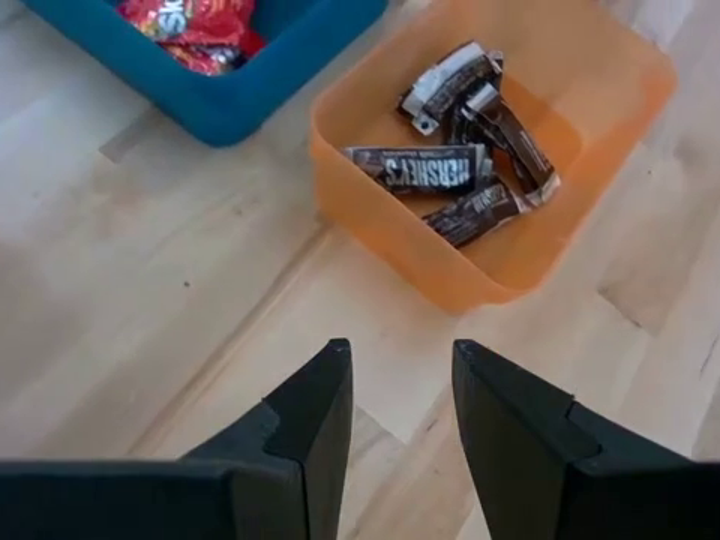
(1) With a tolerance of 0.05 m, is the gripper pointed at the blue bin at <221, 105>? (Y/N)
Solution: N
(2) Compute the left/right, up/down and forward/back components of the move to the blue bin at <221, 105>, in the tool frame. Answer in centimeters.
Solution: 7.5 cm left, then 5.2 cm up, then 14.2 cm forward
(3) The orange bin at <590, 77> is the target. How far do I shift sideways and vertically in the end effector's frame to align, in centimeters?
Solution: 13.2 cm right, then 6.8 cm up
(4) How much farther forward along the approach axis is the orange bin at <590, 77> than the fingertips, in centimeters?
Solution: 22.7 cm
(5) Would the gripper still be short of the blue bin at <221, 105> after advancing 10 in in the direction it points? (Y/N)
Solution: N
